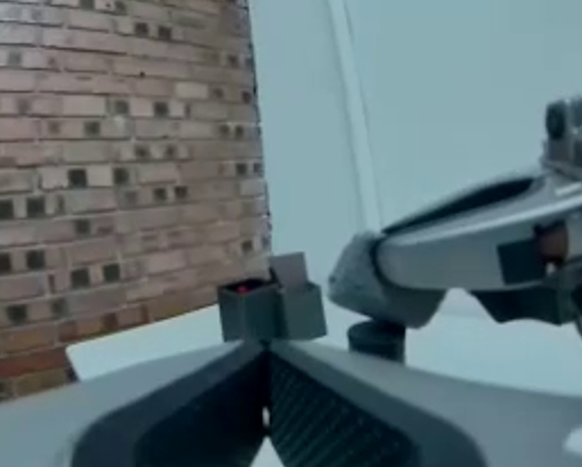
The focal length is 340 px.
<question>From the camera, how far is pixel (320,214)?
A. 20.9 centimeters
B. 56.2 centimeters
C. 92.3 centimeters
D. 34.2 centimeters</question>
<answer>C</answer>
<question>What depth does the camera see pixel (481,409) at?
A. 2.2 centimeters
B. 3.9 centimeters
C. 7.1 centimeters
D. 1.2 centimeters</question>
<answer>C</answer>
<question>Q: distance between pixel (286,89) and pixel (241,225)?
A. 27.6 centimeters
B. 42.7 centimeters</question>
<answer>B</answer>
<question>Next, the distance between pixel (553,66) and pixel (549,345).
A. 21.7 centimeters
B. 10.4 centimeters
C. 45.5 centimeters</question>
<answer>C</answer>
